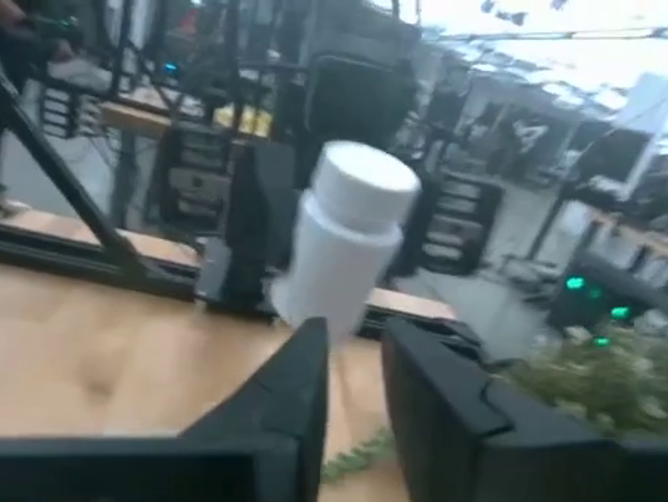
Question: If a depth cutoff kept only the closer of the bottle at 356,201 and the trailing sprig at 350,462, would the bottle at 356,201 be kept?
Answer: yes

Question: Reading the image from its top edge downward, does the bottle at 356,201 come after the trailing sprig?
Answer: no

